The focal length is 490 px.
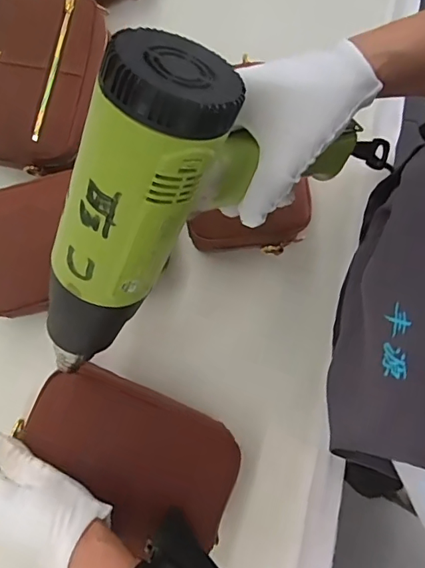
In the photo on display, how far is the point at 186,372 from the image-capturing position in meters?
0.521

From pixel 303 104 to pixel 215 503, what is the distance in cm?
33.5

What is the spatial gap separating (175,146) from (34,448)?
322 mm

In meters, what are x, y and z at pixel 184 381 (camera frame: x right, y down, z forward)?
(-0.029, 0.098, 0.520)

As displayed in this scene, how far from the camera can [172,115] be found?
0.210 metres

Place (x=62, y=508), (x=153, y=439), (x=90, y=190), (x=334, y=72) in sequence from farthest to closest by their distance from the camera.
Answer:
(x=153, y=439)
(x=62, y=508)
(x=334, y=72)
(x=90, y=190)

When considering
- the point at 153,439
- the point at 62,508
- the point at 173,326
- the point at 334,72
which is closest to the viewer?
the point at 334,72

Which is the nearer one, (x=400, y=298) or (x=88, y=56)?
(x=400, y=298)

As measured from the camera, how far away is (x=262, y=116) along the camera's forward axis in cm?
28.2

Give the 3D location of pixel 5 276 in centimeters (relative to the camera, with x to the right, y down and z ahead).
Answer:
(-19.9, -0.8, 46.6)

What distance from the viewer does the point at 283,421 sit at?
52.1cm

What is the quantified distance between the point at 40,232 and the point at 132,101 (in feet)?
0.973

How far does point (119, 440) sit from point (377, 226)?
1.021ft

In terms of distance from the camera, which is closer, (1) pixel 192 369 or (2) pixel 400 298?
(2) pixel 400 298

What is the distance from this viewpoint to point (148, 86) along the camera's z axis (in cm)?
20.2

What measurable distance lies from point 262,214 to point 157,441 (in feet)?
0.782

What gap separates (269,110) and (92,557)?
1.108 ft

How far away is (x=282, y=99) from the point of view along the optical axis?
0.279 m

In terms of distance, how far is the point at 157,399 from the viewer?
0.481 m

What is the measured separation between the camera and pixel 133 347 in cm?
50.9

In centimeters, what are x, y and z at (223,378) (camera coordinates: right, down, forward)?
(1.1, 9.6, 52.5)

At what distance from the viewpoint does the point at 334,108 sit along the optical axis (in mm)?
280

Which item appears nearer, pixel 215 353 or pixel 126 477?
pixel 126 477
